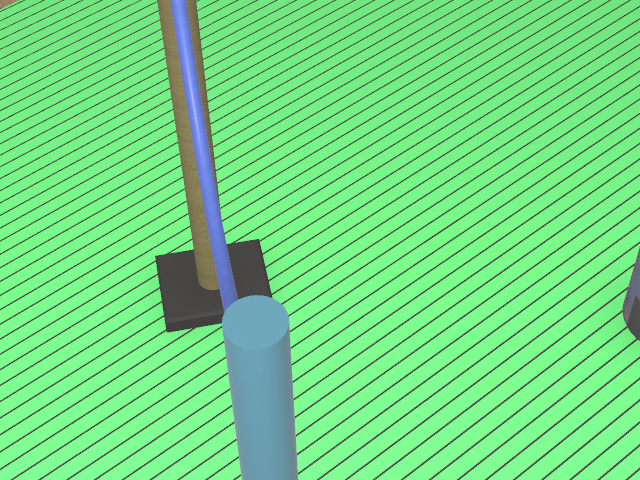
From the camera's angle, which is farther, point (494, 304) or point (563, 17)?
point (563, 17)

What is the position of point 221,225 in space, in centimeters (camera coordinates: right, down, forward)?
(-5.4, -0.8, 66.0)

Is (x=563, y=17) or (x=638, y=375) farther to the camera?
(x=563, y=17)

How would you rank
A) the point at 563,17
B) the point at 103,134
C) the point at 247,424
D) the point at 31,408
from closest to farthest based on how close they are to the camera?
the point at 247,424 → the point at 31,408 → the point at 103,134 → the point at 563,17

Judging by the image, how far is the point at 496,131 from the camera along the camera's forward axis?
99.1 centimetres

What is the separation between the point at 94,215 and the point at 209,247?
0.147 meters

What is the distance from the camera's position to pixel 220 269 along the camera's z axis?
2.094 ft

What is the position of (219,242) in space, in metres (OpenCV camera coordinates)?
(-0.055, 0.001, 0.652)

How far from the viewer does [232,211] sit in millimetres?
937

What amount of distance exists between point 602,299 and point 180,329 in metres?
0.307

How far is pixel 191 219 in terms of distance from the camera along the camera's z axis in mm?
815

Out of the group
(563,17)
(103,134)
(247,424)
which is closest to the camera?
(247,424)

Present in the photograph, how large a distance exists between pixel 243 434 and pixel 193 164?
333mm

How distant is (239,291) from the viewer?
866 millimetres

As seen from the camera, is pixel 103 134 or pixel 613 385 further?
pixel 103 134

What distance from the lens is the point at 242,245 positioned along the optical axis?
0.895 meters

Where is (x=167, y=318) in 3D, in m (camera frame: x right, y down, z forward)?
(-0.108, 0.056, 0.851)

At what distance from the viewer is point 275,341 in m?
0.418

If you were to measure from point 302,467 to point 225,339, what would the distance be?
1.262ft

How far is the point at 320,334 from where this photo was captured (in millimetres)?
859

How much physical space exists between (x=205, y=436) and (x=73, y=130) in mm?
322

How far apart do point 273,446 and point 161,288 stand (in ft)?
1.372

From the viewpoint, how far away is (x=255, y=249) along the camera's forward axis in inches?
35.11
